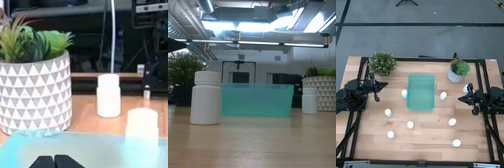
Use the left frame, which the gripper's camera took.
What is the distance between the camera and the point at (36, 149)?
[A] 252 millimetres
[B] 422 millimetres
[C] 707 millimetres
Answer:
[B] 422 millimetres
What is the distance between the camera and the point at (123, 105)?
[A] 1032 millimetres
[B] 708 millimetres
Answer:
[B] 708 millimetres
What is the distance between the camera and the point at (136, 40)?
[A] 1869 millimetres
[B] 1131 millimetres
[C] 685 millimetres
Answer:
[B] 1131 millimetres
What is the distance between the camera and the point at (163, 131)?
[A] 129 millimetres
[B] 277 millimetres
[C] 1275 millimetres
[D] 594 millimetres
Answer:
[D] 594 millimetres
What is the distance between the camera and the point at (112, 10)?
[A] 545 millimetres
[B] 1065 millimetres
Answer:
[B] 1065 millimetres
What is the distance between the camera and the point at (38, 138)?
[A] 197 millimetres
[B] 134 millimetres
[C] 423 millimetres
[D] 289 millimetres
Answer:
[C] 423 millimetres
